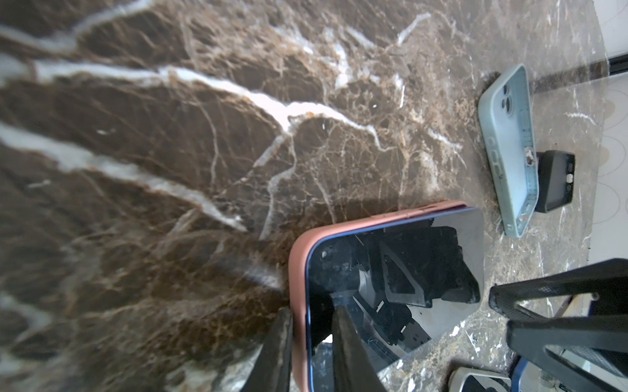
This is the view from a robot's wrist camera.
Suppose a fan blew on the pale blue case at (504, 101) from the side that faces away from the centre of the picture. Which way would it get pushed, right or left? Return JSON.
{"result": "left"}
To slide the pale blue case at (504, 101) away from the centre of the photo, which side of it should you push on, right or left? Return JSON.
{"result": "left"}
